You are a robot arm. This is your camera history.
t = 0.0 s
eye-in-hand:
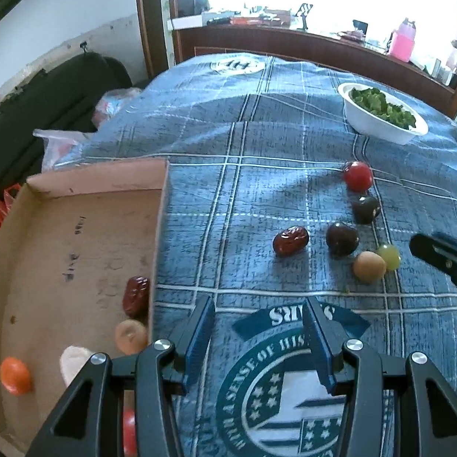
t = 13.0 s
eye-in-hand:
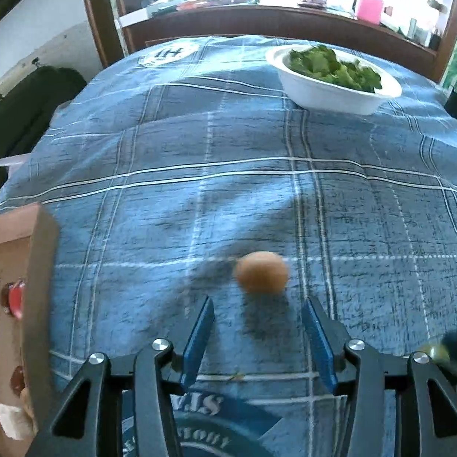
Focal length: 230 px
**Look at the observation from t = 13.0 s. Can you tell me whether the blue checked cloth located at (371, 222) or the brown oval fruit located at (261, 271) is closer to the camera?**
brown oval fruit

